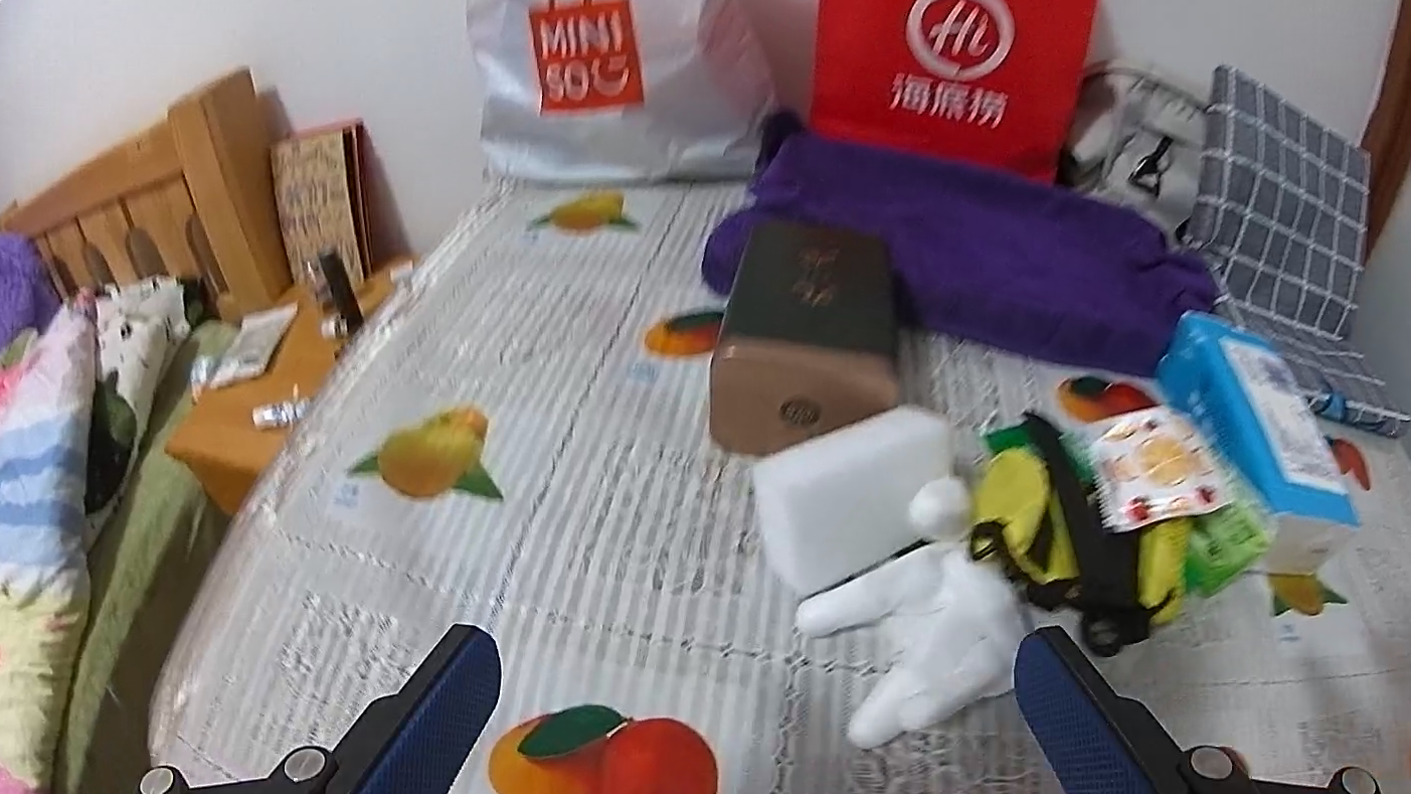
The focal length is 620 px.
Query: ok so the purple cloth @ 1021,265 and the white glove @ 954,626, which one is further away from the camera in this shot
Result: The purple cloth.
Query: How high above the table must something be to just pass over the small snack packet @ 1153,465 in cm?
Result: 5.9 centimeters.
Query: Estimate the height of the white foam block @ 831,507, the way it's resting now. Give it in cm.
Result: 5.2 centimeters.
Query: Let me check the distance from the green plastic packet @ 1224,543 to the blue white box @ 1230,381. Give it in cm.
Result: 10.7 centimeters.
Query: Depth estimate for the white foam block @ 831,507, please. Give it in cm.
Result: 22.7 centimeters.
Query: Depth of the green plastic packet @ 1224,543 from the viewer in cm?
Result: 23.3 centimeters.
